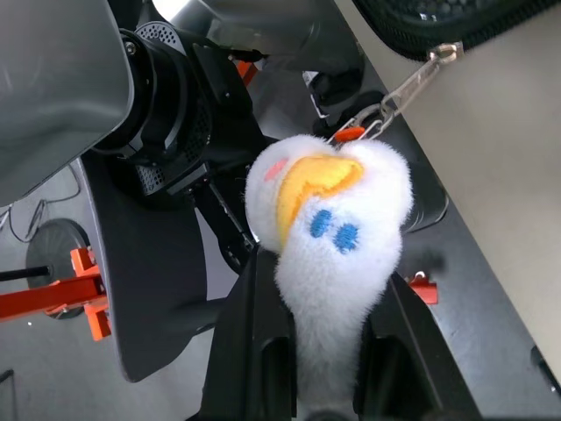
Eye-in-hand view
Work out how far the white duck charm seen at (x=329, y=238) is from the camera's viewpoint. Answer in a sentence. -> Measured from the camera, the white duck charm seen at (x=329, y=238) is 6.1 cm away.
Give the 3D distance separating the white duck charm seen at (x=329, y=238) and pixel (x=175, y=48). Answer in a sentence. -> The Euclidean distance from the white duck charm seen at (x=329, y=238) to pixel (x=175, y=48) measures 18.9 cm.
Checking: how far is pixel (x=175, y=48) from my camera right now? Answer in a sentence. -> The range from the camera to pixel (x=175, y=48) is 20.5 cm.
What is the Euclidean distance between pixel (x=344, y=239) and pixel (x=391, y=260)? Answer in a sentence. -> Pixel (x=344, y=239) and pixel (x=391, y=260) sit about 1.2 cm from each other.
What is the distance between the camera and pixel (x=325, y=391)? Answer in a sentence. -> The range from the camera to pixel (x=325, y=391) is 6.6 cm.
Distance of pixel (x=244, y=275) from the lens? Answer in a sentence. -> Looking through the camera, pixel (x=244, y=275) is about 7.6 cm away.
